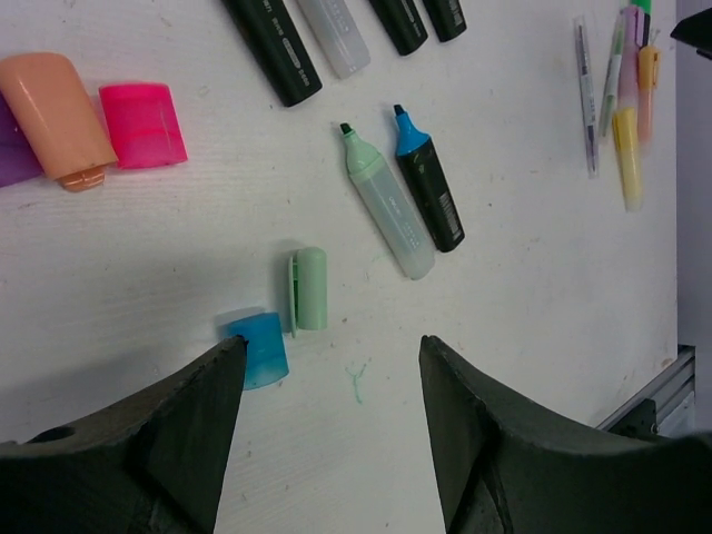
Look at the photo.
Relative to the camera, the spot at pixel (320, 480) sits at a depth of 240 millimetres.
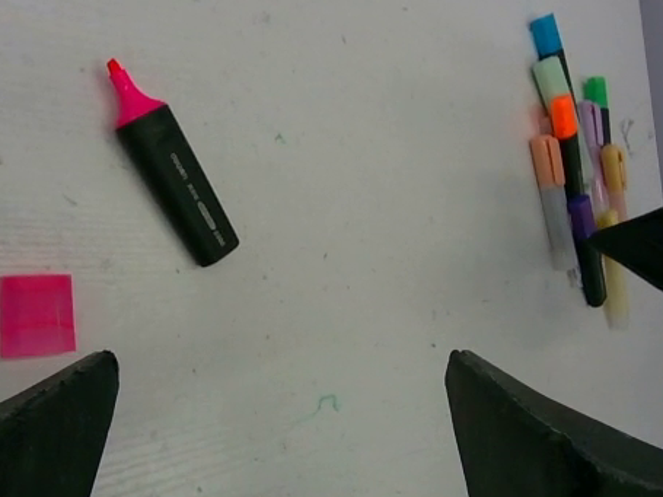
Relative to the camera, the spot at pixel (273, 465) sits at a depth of 284 millimetres.
